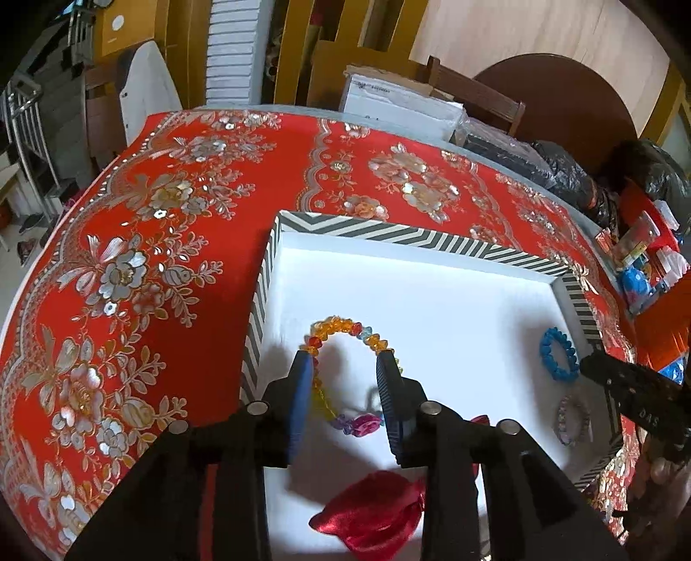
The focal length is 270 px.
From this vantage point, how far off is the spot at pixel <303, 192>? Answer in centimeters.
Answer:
25.0
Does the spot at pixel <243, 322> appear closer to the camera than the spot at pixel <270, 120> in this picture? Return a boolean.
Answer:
true
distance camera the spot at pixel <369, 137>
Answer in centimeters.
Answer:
35.4
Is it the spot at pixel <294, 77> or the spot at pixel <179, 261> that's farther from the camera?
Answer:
spot at pixel <294, 77>
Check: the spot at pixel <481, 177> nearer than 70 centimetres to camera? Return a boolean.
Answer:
true
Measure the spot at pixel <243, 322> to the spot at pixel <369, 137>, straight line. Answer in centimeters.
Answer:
33.2
